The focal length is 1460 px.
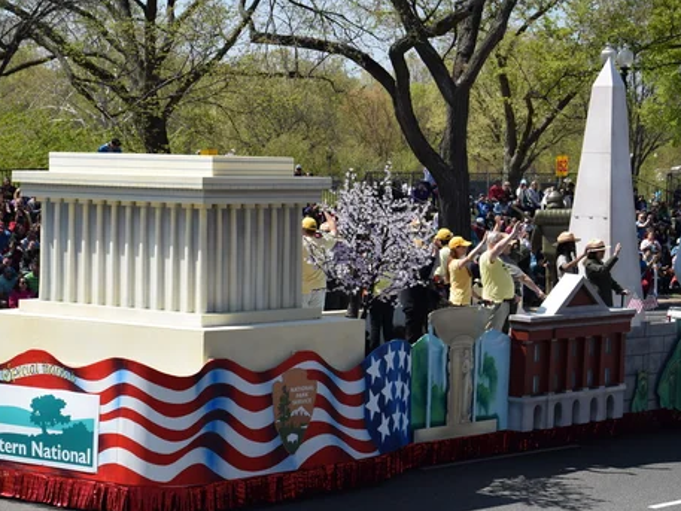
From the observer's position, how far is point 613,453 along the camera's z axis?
14023 millimetres

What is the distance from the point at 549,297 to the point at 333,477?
3181 millimetres

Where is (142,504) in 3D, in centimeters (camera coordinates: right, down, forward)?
(-144, 181, 1065)

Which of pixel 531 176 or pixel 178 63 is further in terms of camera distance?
pixel 531 176

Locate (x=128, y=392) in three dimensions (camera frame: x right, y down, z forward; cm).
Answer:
(-155, 100, 1070)

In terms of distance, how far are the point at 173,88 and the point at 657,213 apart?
14.8 metres

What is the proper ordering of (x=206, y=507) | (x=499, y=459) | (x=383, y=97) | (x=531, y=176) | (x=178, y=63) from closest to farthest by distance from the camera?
(x=206, y=507)
(x=499, y=459)
(x=178, y=63)
(x=531, y=176)
(x=383, y=97)

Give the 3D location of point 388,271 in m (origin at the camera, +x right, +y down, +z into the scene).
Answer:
(0.49, 0.17, 14.98)

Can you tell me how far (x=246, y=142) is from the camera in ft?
107

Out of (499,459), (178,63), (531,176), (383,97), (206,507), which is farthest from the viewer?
(383,97)

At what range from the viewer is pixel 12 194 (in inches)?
1146

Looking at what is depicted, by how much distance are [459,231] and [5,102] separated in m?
45.0

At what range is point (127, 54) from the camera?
27.7 m

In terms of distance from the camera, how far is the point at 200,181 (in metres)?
10.9

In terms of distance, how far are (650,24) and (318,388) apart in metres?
35.3

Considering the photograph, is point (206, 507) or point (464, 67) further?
point (464, 67)

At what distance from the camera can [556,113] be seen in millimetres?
44668

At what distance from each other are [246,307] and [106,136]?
18.0 metres

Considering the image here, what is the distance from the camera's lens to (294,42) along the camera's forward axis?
27.5 metres

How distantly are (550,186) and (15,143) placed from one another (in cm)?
1460

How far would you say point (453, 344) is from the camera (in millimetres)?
12831

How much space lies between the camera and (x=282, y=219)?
38.6 feet

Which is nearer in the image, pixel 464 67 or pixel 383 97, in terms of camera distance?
pixel 464 67
